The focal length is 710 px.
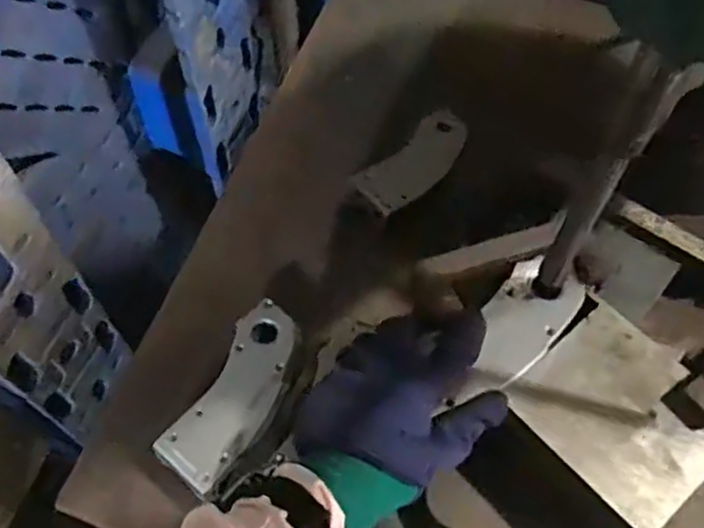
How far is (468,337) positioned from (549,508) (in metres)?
0.147

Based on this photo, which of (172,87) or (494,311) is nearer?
(494,311)

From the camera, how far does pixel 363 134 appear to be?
0.817 metres

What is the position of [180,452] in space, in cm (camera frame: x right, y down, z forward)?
(-14.4, 15.9, 58.8)

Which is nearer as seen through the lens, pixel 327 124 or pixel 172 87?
pixel 327 124

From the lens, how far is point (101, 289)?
1.108m

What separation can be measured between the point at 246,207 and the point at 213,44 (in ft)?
0.872

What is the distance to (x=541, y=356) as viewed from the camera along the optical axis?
1.713 ft

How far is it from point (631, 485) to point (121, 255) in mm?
863

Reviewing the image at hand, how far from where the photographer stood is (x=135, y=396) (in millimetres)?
652

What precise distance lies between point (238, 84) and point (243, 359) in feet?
1.623

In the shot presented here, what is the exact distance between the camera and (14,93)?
0.766 meters

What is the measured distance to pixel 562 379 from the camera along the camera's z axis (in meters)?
0.515

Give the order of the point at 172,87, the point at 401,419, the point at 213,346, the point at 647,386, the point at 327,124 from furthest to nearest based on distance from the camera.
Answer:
the point at 172,87 > the point at 327,124 > the point at 213,346 > the point at 647,386 > the point at 401,419

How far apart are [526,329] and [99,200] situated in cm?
70.2

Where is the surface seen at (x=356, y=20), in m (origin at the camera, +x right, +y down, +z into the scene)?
(0.006, -0.290, 0.843)

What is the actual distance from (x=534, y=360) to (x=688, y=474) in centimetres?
12.0

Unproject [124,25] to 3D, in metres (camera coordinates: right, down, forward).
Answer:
(-0.288, -0.302, 0.881)

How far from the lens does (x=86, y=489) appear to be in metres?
0.622

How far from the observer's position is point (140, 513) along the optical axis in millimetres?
631

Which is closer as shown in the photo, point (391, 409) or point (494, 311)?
point (391, 409)

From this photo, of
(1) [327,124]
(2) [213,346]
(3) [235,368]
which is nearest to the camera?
(3) [235,368]

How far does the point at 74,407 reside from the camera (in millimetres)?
900
